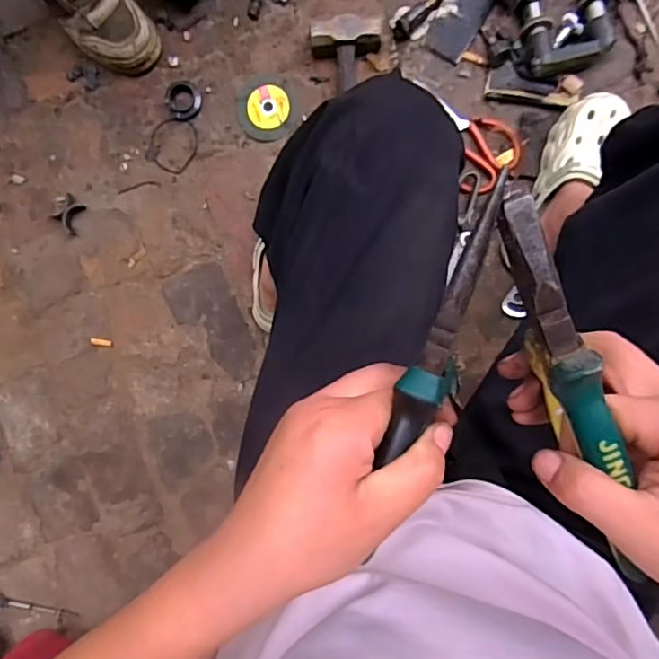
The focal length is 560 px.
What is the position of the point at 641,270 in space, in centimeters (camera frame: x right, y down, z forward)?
(23.5, -4.2, 44.3)

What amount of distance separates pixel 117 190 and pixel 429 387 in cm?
82.9

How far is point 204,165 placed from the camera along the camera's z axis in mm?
924

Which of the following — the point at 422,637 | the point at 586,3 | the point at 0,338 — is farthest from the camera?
the point at 0,338

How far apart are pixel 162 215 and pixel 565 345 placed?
802 mm

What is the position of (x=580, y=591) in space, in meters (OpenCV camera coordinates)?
(0.178, 0.187, 0.388)

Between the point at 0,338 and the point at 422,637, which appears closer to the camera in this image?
the point at 422,637

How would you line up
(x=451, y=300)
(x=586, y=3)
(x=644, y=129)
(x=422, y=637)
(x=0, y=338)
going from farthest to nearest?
(x=0, y=338), (x=586, y=3), (x=644, y=129), (x=422, y=637), (x=451, y=300)

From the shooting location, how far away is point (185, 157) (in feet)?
3.041

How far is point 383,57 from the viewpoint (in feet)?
2.944

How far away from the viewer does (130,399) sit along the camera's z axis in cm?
93.1

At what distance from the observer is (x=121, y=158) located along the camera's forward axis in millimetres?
933

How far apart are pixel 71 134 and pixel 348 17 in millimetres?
475

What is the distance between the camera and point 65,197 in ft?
3.045

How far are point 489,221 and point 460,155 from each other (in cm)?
26.3

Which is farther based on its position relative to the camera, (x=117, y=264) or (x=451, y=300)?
(x=117, y=264)

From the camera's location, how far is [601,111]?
2.659 ft

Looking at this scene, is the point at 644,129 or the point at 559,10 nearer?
the point at 644,129

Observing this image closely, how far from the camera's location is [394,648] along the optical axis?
0.893 feet

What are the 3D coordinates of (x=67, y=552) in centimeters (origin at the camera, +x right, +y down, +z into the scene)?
(-46.7, 39.8, 93.2)

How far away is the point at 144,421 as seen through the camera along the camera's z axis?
92.5cm

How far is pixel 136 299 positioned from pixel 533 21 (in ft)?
2.367

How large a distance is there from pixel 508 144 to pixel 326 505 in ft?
2.571
